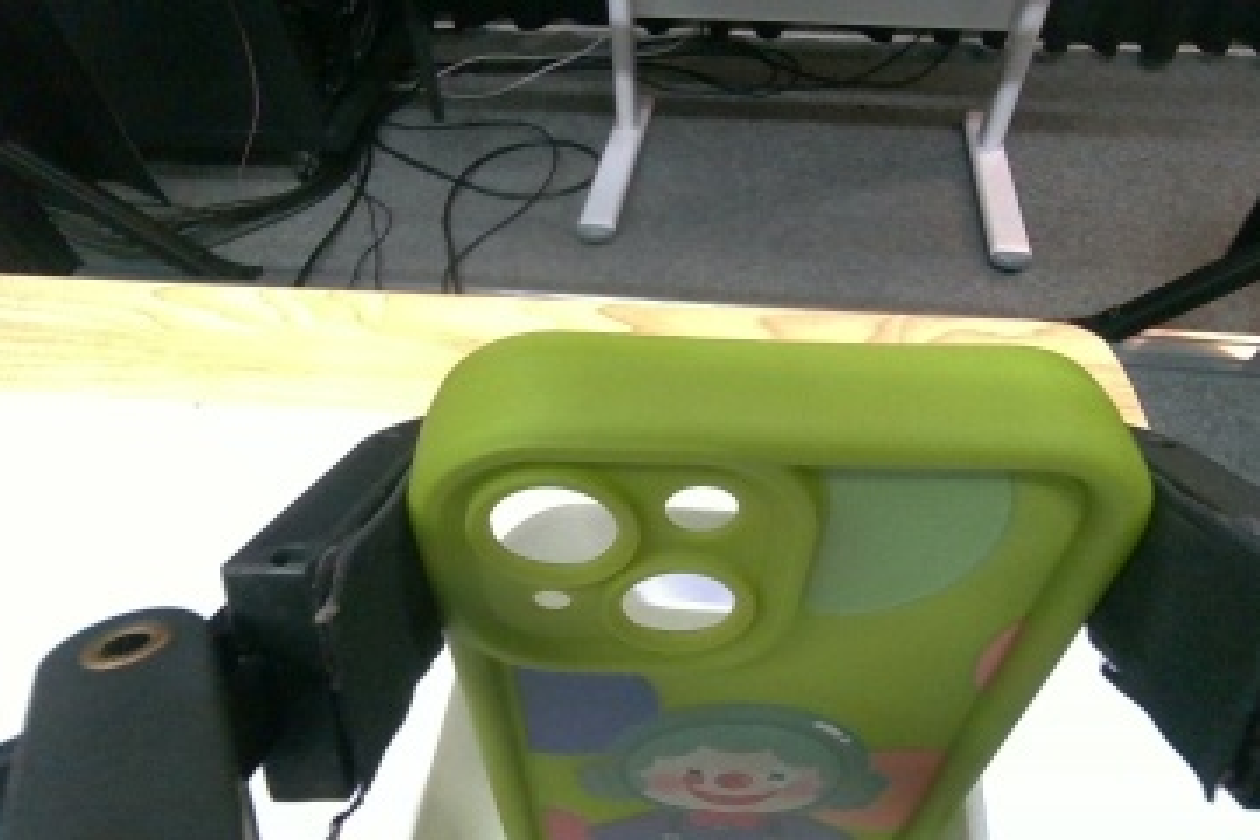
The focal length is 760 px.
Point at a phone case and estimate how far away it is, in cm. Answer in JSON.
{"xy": [778, 547], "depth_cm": 7.6}
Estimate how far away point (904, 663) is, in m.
0.090
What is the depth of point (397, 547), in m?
0.075
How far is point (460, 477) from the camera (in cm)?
7.1
